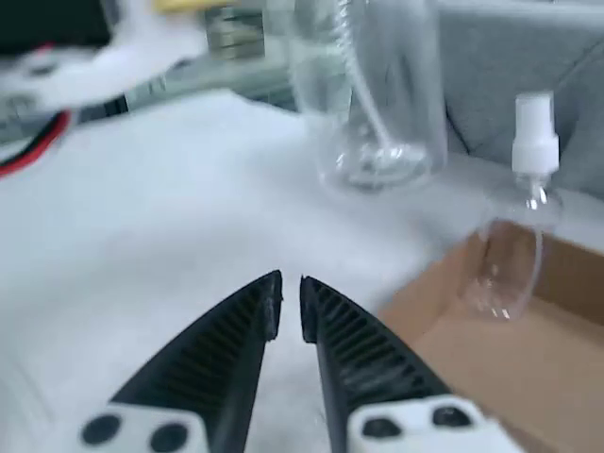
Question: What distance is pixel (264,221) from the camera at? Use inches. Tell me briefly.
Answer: I'd estimate 16.0 in.

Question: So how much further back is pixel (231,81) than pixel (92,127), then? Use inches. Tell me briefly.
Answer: Roughly 6.0 in farther from the camera.

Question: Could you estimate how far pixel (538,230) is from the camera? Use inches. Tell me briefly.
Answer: Its depth is about 10.2 in.

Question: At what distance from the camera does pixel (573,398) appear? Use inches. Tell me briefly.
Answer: About 9.6 in.

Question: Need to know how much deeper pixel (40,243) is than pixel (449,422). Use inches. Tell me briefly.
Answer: It's 11.8 in farther away.

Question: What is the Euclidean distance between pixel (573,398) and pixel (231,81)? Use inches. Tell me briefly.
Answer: Around 28.0 in, point to point.

